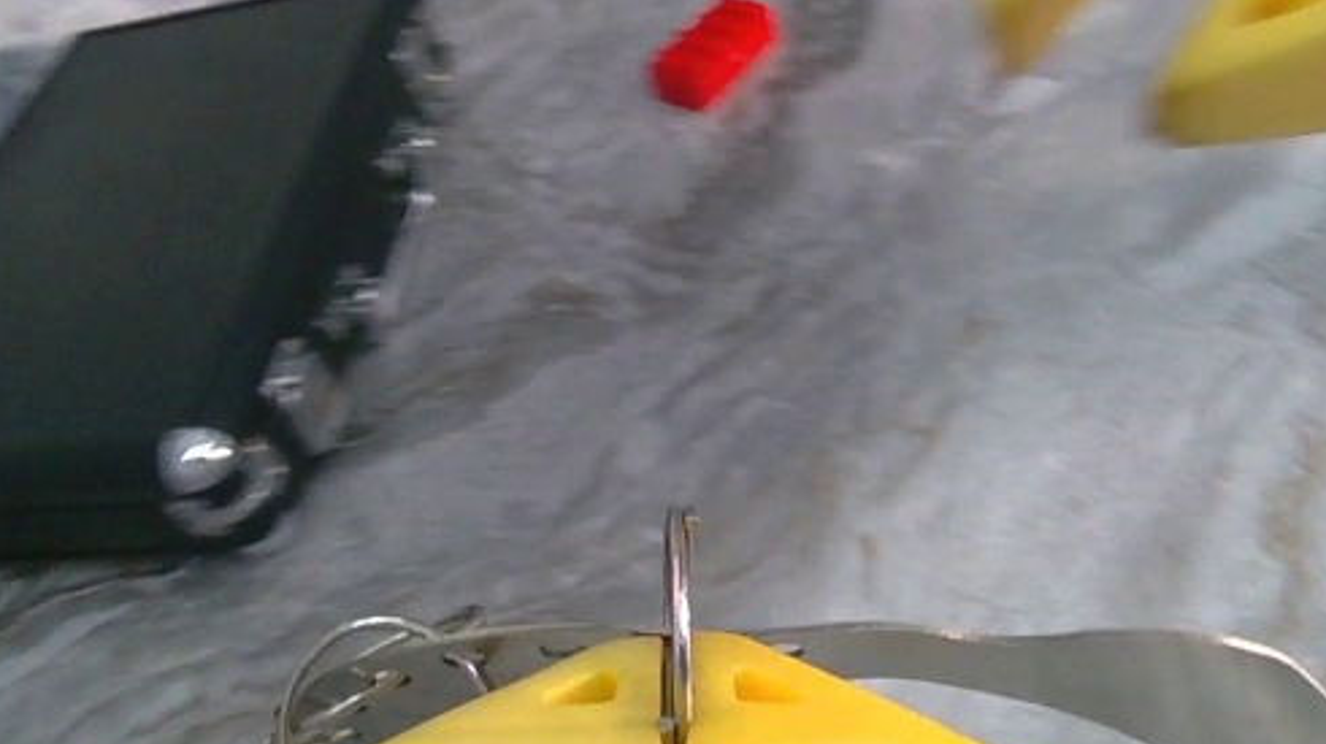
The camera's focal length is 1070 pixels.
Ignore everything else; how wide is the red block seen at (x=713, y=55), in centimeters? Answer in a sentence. The red block seen at (x=713, y=55) is approximately 3.6 cm in width.
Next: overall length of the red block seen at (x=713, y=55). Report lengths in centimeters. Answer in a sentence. Based on the photo, the length of the red block seen at (x=713, y=55) is estimated at 6.8 cm.
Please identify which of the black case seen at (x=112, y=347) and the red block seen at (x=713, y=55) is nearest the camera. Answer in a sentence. The black case seen at (x=112, y=347) and the red block seen at (x=713, y=55) differ in depth, and the closer of them is the black case.
